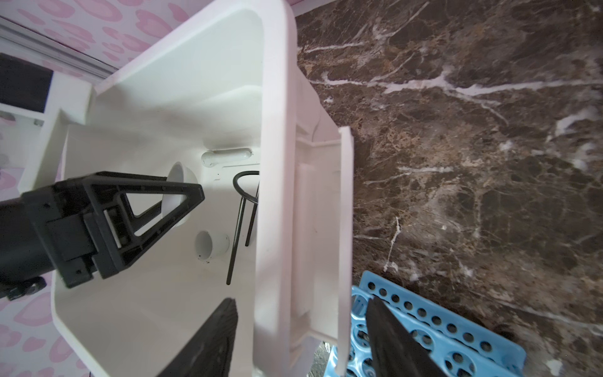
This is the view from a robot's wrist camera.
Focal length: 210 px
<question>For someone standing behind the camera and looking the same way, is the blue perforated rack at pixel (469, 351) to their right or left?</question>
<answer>right</answer>
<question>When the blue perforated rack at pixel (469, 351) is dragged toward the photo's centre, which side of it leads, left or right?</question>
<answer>left</answer>
